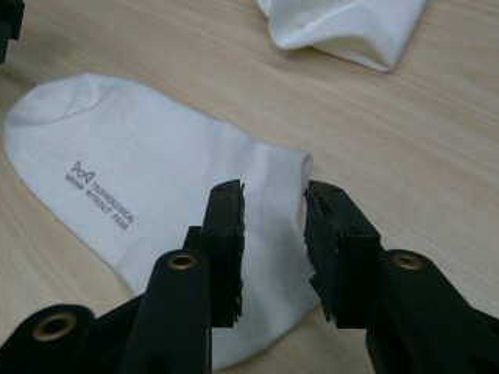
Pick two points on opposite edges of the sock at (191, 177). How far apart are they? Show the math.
True size ≈ 8.1 cm
Edge pixels: (109, 263), (238, 129)
Size in pixels = √((238 − 109)² + (263 − 129)²) = 186 px
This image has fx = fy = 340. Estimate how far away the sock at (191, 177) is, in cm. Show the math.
Distance from the camera = focal length × true size ÷ size in pixels = 340 × 8.1 ÷ 186 = 14.8 cm
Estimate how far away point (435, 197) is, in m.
0.14
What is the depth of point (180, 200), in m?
0.15
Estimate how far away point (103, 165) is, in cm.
16.1
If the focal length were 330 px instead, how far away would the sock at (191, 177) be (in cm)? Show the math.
Distance from the camera = focal length × true size ÷ size in pixels = 330 × 8.1 ÷ 186 = 14.4 cm
